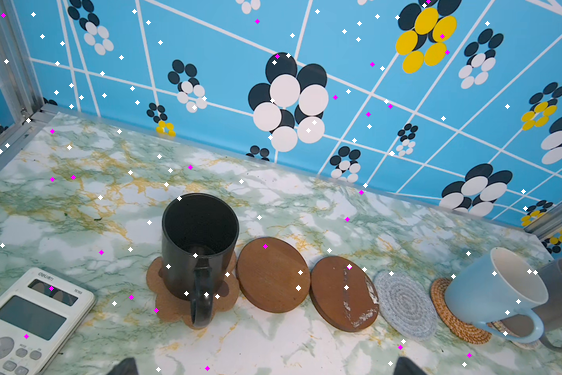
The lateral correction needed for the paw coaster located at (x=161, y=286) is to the left.
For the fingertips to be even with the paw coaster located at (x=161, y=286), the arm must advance 19.9 cm.
